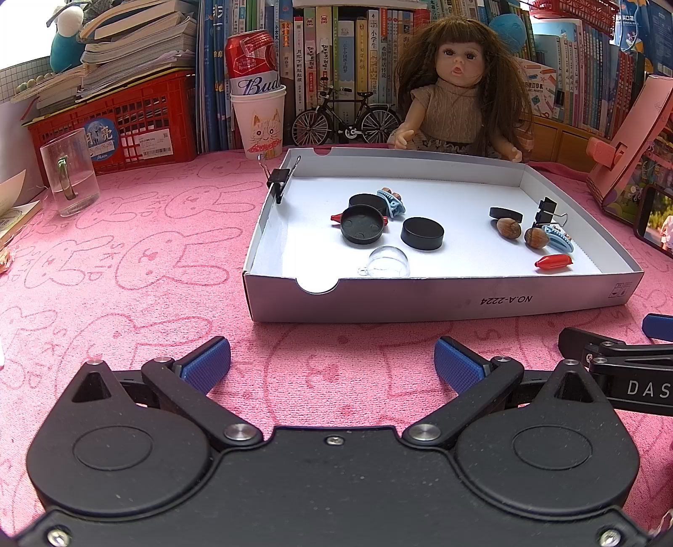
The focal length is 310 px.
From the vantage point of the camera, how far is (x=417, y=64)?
0.348 metres

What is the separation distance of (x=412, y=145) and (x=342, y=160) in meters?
0.114

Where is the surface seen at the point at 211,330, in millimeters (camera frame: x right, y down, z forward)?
(-71, 37, 169)

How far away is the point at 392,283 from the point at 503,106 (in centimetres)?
34.6

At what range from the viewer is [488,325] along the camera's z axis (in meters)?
0.172

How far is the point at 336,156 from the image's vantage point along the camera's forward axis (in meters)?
0.340

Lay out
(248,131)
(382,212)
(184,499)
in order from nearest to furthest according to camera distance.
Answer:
(184,499), (382,212), (248,131)

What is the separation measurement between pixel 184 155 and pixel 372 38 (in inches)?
13.60

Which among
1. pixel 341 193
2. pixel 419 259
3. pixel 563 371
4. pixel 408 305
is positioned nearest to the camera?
pixel 563 371

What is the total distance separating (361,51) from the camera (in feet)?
1.359

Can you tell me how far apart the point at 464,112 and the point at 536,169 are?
0.659 ft

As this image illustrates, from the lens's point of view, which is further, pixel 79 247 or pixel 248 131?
pixel 248 131

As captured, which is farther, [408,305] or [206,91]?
[206,91]

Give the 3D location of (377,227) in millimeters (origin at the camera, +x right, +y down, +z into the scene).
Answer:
(33, -28, 238)

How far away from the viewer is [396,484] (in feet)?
0.148

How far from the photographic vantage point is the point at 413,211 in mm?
285

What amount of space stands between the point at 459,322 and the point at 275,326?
0.353 feet

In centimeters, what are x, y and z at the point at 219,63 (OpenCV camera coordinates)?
(-17.0, -29.8, 37.2)

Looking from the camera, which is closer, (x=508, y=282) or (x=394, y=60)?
(x=508, y=282)

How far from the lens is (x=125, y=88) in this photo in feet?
1.132

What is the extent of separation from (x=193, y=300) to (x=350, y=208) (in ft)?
0.446

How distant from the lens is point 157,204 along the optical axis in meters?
0.306

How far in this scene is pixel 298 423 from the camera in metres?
0.126
